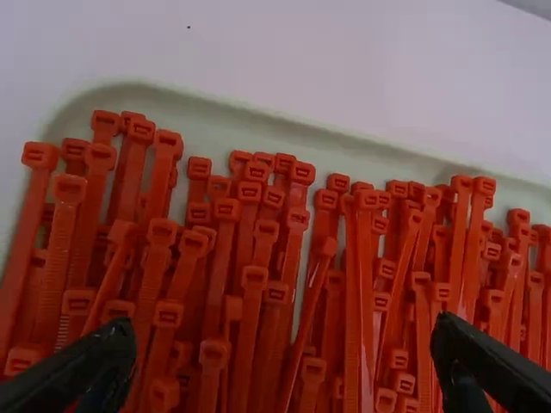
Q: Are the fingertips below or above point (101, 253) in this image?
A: below
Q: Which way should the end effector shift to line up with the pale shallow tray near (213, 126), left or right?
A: left
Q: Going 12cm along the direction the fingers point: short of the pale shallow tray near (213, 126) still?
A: nope
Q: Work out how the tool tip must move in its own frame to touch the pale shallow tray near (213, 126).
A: 3.0cm to the left, 4.2cm up and 7.2cm forward
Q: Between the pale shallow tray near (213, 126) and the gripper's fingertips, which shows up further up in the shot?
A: the pale shallow tray near (213, 126)
